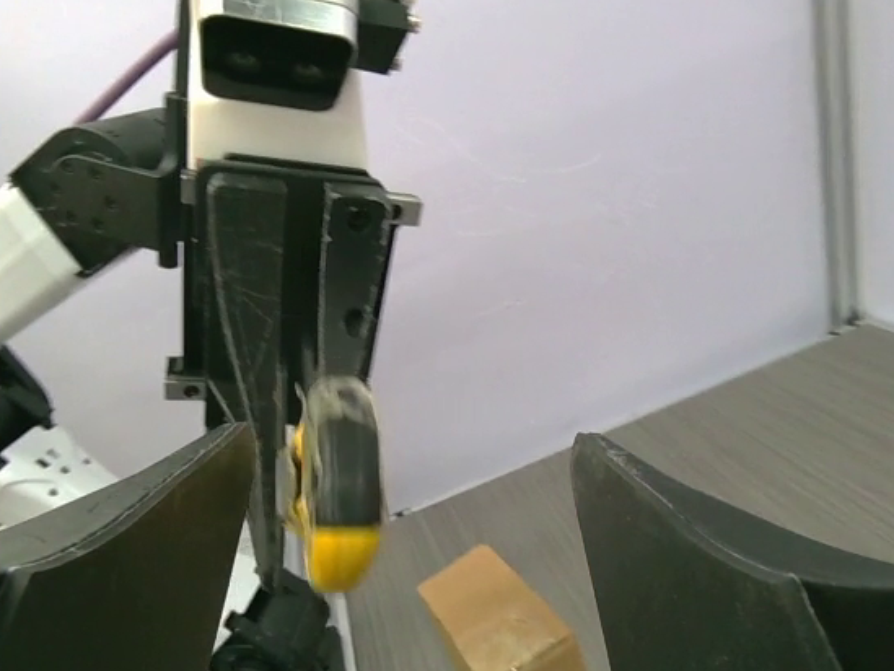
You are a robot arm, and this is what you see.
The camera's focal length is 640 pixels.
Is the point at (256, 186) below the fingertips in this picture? No.
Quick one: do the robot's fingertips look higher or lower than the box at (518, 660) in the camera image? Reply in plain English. In the camera image, the robot's fingertips appear higher than the box at (518, 660).
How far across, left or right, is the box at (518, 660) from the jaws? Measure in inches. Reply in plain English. The lateral shift required before the jaws line up with the box is 2 in right.
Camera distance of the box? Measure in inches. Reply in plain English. From where the picture was taken, the box is about 12 in away.
